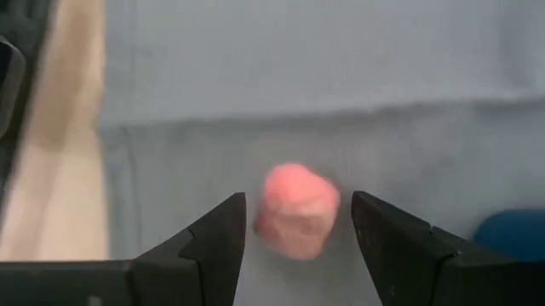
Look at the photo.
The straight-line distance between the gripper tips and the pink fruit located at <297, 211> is 0.006 m.
